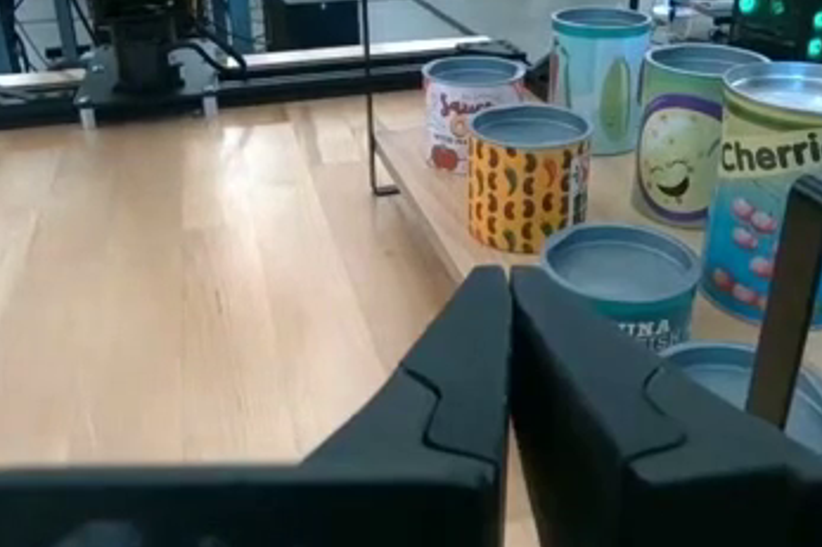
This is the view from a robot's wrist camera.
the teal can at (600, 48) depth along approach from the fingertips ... 0.376 meters
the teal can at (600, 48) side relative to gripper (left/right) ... right
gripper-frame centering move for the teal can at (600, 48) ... 0.086 meters right / 0.039 meters down
